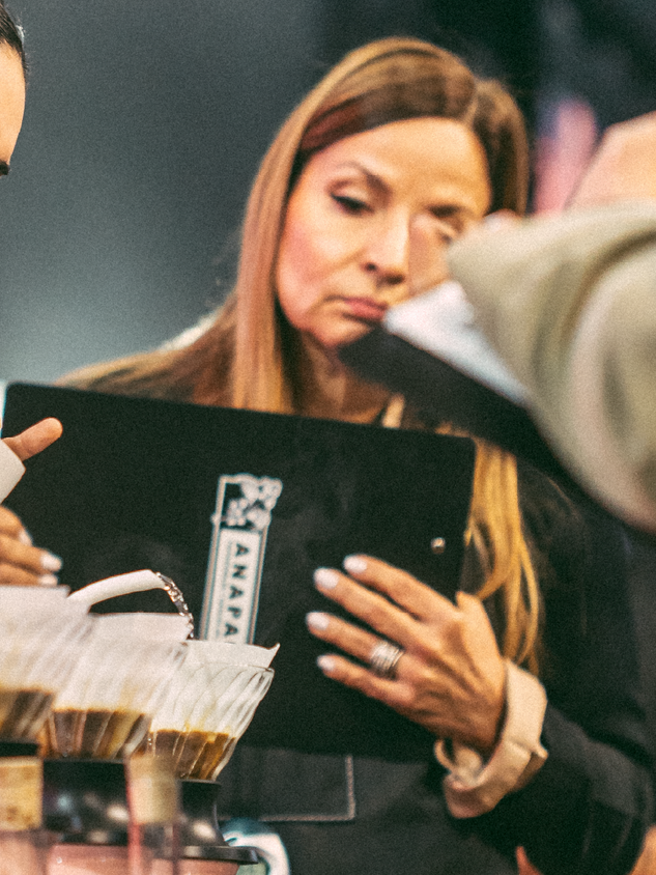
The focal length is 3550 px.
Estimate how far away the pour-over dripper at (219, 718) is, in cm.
207.0
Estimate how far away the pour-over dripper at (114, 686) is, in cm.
199.7
